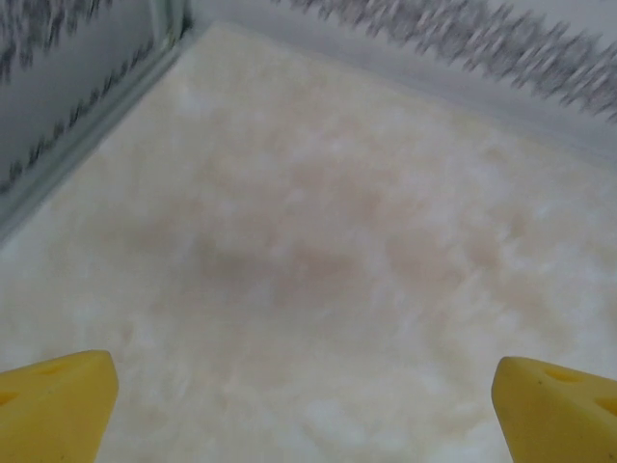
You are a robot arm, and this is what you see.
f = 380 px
- Taking depth into account, what's the distance between point x=279, y=220 and point x=415, y=104? (Unit: inches)
- 9.5 inches
- Need depth of point x=337, y=436 from the camera. (Unit: inches)
- 9.3 inches
- From the camera, how far is point x=374, y=348? (Unit: inches)
- 10.8 inches
- Tell me how far into the scene point x=308, y=401 sits, measured from the camera. (Unit: inches)
- 9.7 inches
- In this photo, does point x=415, y=104 lie less than 10 inches from the point the shot was taken from?
- no
